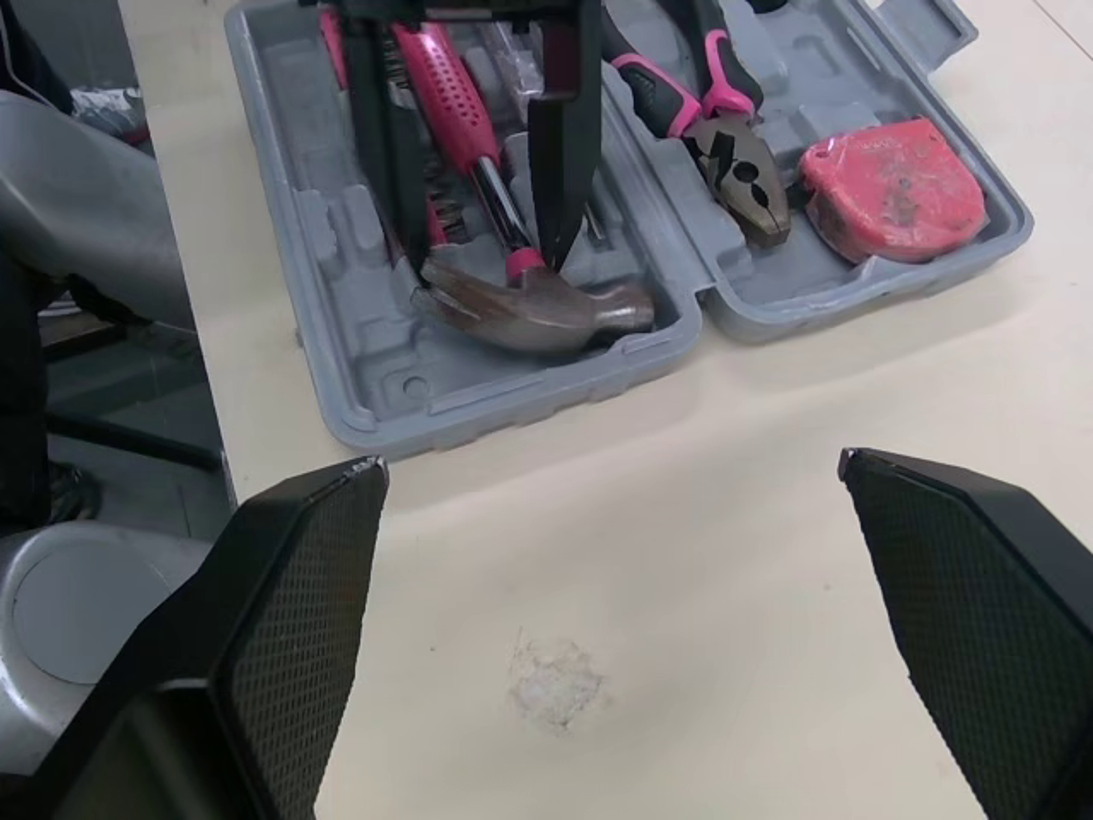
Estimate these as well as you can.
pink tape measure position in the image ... <894, 185>
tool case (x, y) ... <308, 221>
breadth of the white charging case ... not found
